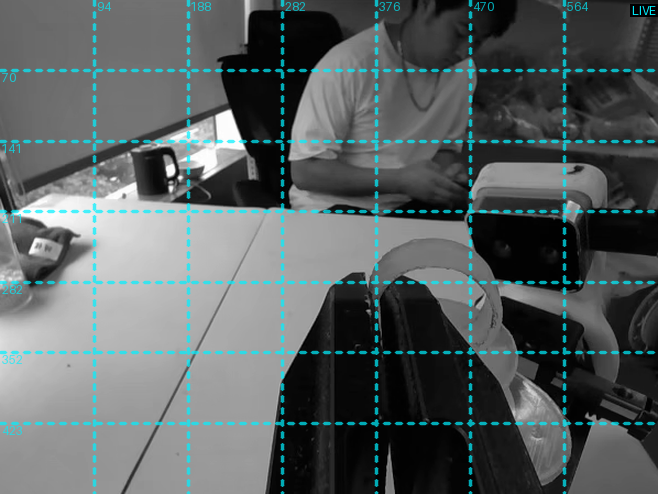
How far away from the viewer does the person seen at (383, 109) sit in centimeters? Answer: roughly 97.6 cm
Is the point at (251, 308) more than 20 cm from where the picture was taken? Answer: yes
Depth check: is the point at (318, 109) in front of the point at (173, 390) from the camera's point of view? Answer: no
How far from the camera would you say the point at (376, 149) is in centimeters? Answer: roughly 101.2 cm
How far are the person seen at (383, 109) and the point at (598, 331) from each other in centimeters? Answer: roughly 87.1 cm
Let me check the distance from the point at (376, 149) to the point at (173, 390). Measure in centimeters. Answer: roughly 77.8 cm
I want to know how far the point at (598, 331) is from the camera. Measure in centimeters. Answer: roughly 17.5 cm
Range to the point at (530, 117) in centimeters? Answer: roughly 141.9 cm
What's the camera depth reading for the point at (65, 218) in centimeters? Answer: roughly 62.5 cm
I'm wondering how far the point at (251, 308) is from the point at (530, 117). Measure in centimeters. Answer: roughly 130.5 cm
